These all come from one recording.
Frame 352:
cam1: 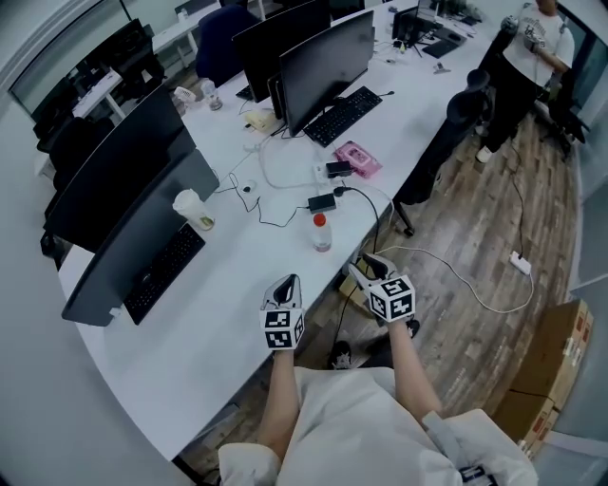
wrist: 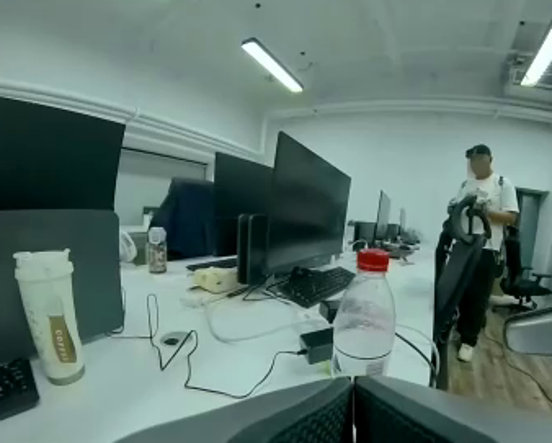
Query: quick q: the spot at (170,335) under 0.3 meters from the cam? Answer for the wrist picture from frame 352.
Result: Nope
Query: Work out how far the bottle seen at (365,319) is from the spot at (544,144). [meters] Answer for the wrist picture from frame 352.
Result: 4.34 meters
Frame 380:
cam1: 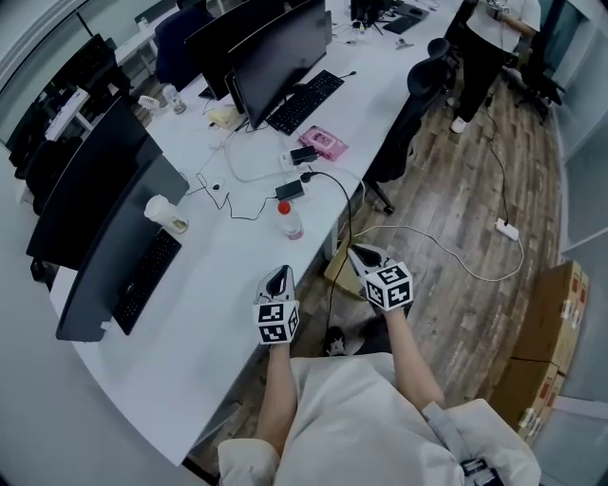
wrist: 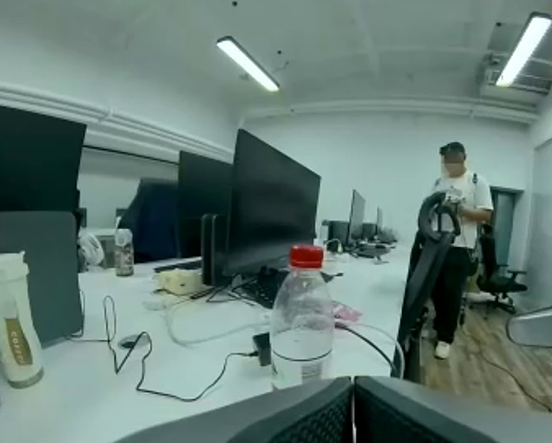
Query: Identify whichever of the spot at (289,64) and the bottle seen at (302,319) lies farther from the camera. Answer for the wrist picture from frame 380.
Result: The spot at (289,64)
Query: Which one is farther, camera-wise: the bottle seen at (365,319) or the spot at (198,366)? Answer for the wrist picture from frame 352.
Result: The spot at (198,366)
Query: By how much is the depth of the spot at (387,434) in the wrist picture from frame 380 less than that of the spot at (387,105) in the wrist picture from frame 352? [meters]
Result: 3.28 meters
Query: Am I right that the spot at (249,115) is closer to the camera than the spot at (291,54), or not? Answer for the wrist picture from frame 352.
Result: Nope
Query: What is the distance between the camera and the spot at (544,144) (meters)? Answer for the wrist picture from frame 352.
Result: 2.19 meters
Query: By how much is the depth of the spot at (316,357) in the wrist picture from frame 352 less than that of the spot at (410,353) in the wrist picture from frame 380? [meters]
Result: 0.40 meters
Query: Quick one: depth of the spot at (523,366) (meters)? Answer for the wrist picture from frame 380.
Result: 1.08 meters
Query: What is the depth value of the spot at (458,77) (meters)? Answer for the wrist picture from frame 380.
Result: 2.78 meters
